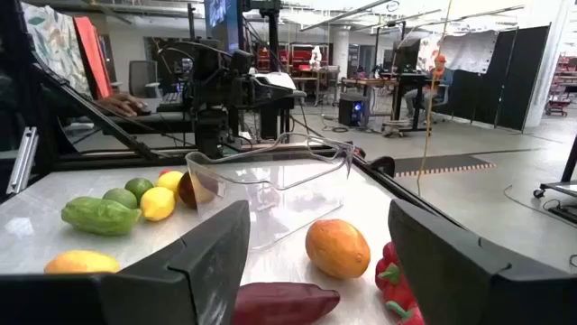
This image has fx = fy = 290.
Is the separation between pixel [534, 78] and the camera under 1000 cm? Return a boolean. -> true
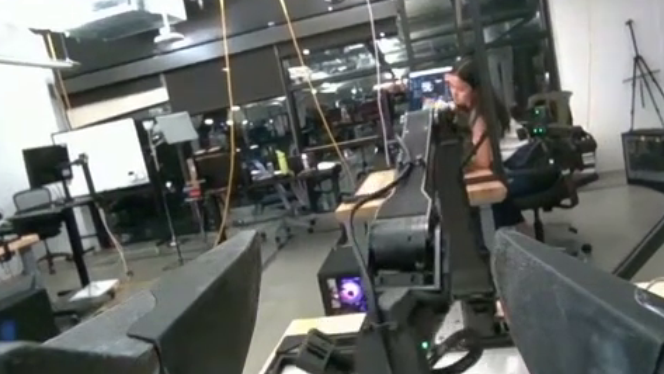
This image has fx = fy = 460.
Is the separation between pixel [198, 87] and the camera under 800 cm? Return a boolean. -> true
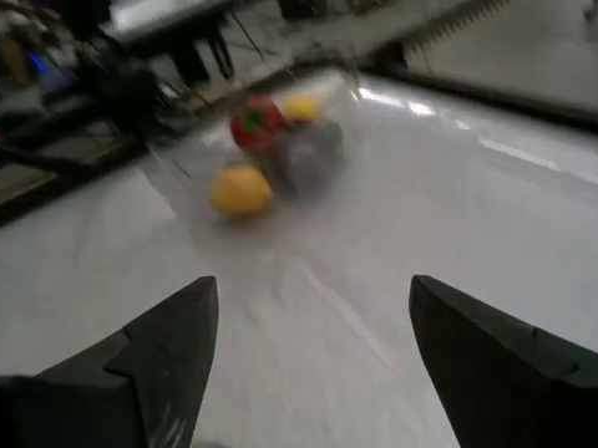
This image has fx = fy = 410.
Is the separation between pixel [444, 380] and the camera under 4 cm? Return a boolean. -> false
